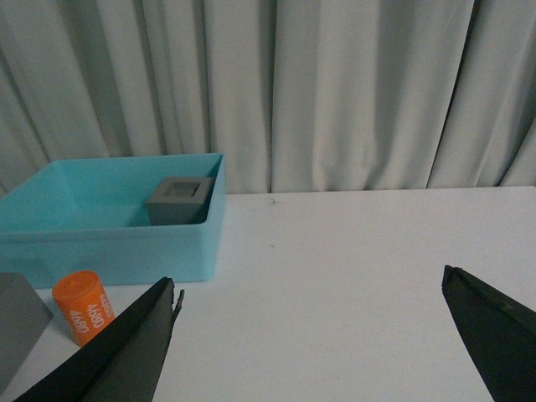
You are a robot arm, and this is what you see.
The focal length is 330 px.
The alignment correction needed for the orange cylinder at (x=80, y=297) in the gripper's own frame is 206 millimetres to the left and 189 millimetres down.
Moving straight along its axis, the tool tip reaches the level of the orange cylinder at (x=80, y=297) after 176 millimetres.
